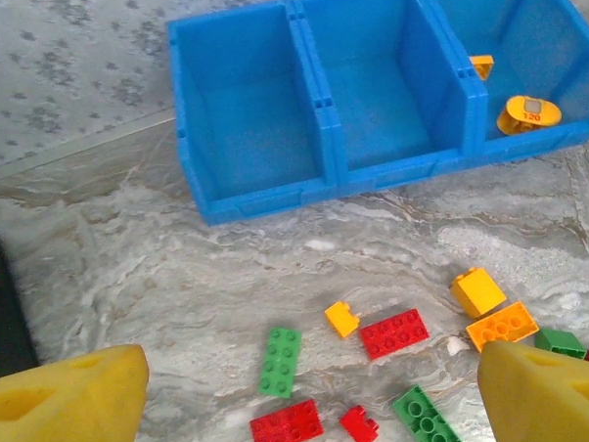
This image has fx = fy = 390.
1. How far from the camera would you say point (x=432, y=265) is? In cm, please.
42.5 cm
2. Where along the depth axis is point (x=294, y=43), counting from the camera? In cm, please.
42.9 cm
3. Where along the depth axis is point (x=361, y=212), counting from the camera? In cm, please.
46.0 cm
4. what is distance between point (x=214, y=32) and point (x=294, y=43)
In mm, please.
108 mm
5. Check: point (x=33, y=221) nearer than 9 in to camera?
nope
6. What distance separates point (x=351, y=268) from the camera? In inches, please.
17.0 in
